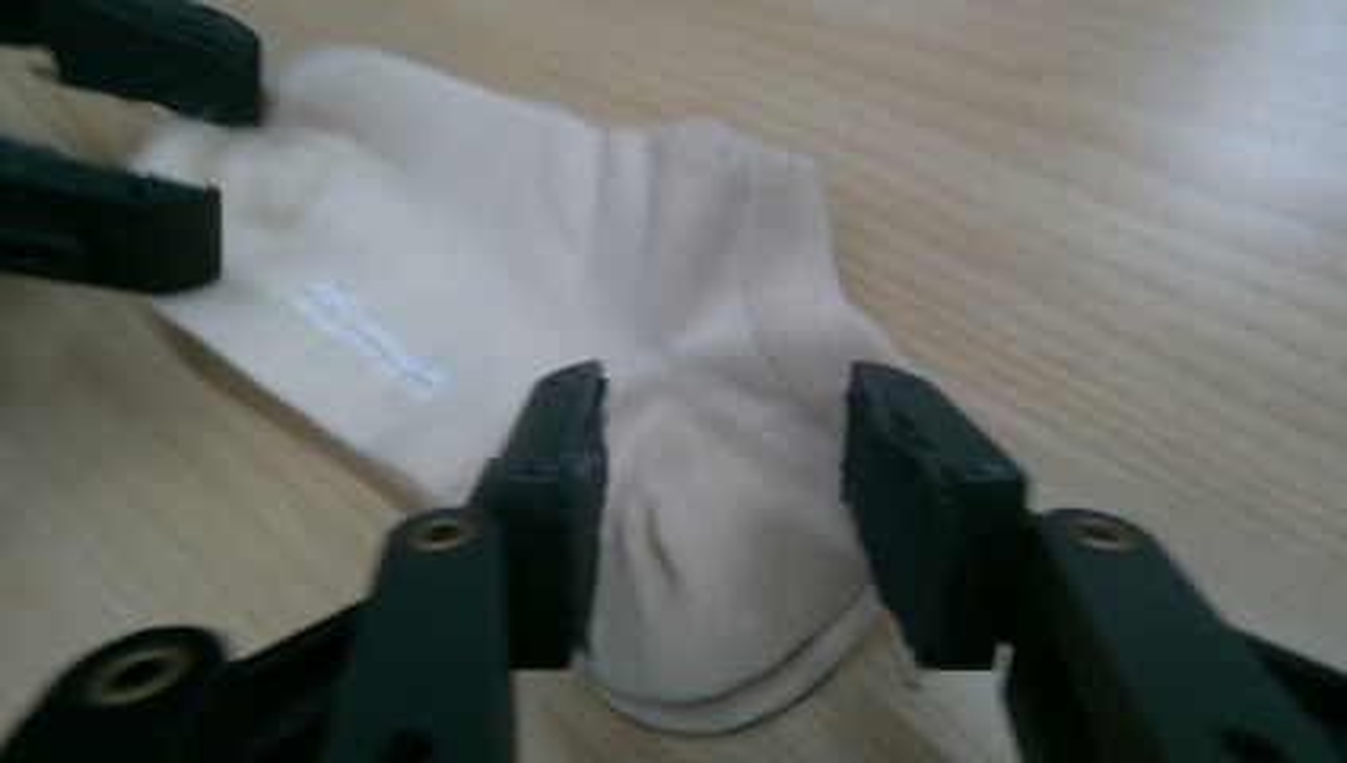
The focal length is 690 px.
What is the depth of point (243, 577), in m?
0.122
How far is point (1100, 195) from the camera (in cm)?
14.1
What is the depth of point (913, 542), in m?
0.075
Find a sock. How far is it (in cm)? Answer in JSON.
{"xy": [478, 243], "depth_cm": 14.1}
